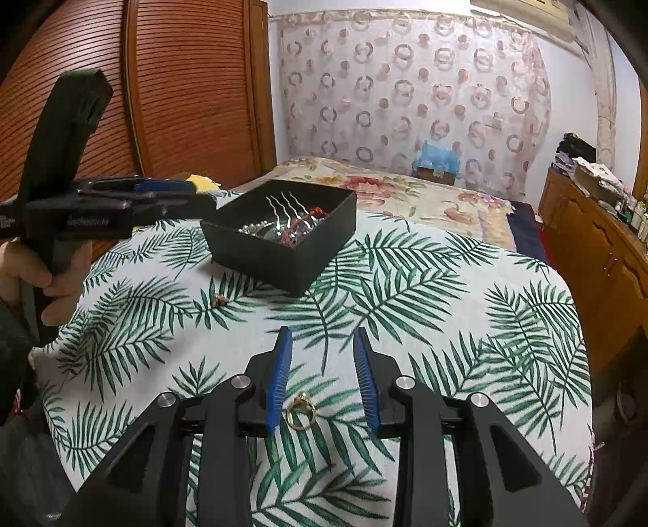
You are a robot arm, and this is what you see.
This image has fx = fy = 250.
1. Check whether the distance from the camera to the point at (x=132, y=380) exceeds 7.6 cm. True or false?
True
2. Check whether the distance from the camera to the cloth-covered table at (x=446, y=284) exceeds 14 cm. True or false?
True
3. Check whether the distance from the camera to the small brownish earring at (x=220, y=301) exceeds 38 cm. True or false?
False
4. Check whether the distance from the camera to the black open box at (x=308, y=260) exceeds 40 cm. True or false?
False
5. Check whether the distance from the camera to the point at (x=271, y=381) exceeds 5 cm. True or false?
True
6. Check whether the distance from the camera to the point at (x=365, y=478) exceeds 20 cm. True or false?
False
